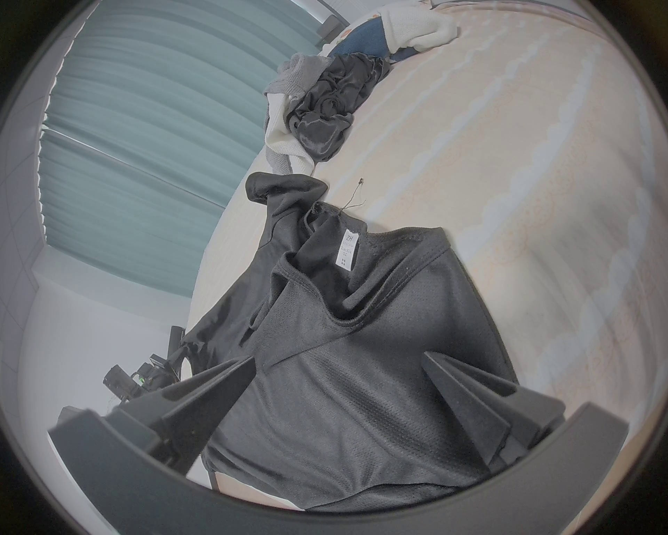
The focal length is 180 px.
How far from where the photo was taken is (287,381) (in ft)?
0.504

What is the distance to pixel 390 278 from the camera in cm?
10.6

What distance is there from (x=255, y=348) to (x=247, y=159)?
1.599m

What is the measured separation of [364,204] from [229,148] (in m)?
1.591

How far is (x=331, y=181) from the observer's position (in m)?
0.217

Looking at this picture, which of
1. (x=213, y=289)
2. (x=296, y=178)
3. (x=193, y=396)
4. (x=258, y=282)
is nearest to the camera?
(x=193, y=396)

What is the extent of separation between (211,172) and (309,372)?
1750 mm

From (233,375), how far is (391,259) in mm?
108

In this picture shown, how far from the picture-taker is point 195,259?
1815mm

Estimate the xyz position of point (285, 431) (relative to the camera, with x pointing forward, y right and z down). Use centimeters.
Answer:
(13.4, -4.6, 15.6)

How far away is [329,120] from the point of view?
0.700ft

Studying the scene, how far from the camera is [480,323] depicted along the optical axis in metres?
0.072

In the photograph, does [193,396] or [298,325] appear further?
[298,325]

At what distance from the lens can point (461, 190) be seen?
0.100m

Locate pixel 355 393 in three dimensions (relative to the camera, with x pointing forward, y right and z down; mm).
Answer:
(102, 14, 81)

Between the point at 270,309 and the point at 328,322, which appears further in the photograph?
the point at 270,309

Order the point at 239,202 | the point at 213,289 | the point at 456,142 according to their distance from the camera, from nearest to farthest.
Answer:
the point at 456,142, the point at 213,289, the point at 239,202

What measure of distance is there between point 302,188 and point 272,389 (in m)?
0.235

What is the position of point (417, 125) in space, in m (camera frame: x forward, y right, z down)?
(0.143, 0.085, -0.145)

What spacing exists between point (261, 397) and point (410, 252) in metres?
0.221

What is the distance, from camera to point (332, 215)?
180mm

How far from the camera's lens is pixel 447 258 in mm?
92

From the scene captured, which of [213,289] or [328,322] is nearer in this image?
[328,322]
